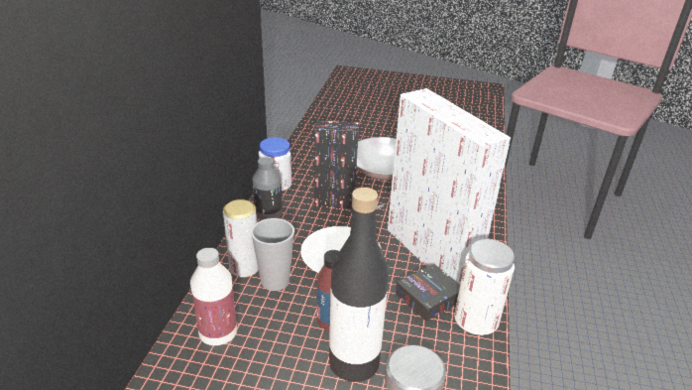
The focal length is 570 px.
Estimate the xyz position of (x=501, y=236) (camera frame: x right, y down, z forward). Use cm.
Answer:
(30.6, 8.2, 111.7)

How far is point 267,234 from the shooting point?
3.161 ft

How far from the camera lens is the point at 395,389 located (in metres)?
0.782

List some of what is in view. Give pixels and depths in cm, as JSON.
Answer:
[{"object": "box", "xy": [443, 180], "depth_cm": 92.1}, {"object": "can", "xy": [240, 237], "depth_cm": 93.8}, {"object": "bottle", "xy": [267, 190], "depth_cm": 109.4}, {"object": "cup", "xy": [274, 254], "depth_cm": 91.2}]

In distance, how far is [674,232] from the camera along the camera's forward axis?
217.8 centimetres

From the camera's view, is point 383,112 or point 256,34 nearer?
point 383,112

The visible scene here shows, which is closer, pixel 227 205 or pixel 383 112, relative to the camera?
pixel 227 205

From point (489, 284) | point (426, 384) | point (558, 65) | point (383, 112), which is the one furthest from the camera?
point (558, 65)

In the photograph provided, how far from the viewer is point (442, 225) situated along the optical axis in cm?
95.6

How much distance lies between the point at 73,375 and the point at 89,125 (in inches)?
19.23

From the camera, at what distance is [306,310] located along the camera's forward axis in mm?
931

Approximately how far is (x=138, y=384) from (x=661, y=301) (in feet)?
5.592

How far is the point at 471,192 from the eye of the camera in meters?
0.868

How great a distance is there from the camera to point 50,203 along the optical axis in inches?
38.03

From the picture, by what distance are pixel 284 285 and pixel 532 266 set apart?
1.271 metres

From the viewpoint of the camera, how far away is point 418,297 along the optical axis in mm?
924

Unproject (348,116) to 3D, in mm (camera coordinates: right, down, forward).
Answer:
(7, -212, 1540)

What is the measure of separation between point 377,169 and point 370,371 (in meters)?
0.588
